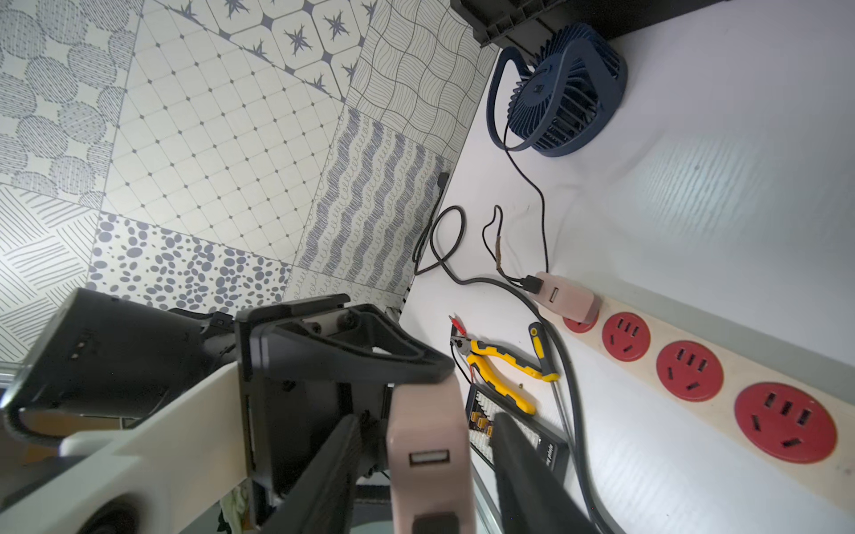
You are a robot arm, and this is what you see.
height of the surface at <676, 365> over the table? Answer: About 3.0cm.
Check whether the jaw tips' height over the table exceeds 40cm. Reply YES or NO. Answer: NO.
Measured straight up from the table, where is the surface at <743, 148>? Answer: About 0.0cm.
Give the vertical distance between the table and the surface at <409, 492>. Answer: About 23.9cm.
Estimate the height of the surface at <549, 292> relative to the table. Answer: About 7.8cm.
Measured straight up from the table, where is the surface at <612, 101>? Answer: About 1.6cm.
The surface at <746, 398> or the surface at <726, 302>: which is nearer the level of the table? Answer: The surface at <726, 302>.
